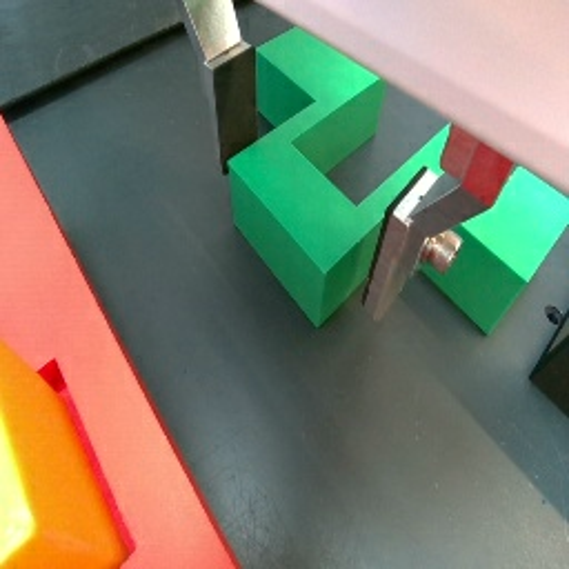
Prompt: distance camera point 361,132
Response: 7.8 inches

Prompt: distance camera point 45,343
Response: 3.4 inches

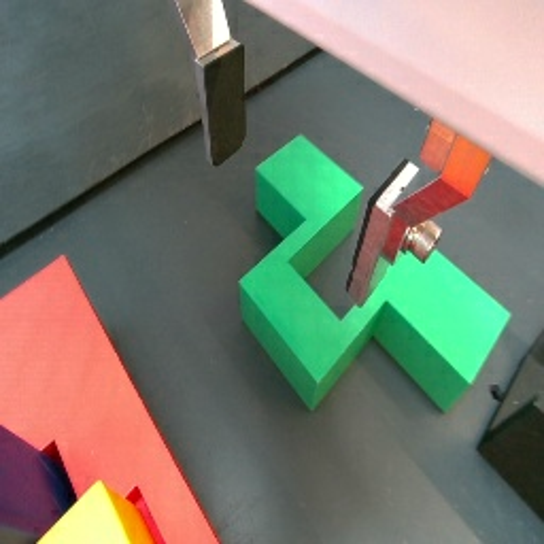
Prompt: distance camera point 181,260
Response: 9.1 inches

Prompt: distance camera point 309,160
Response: 9.3 inches

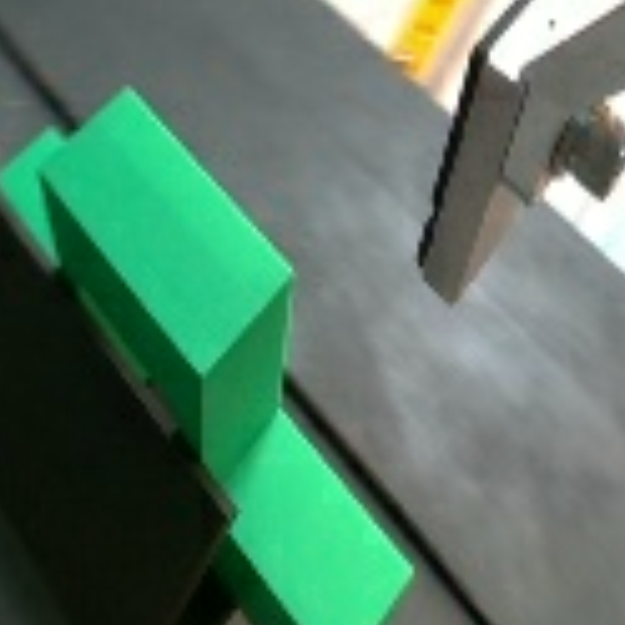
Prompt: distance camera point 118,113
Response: 7.8 inches

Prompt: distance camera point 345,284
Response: 18.4 inches

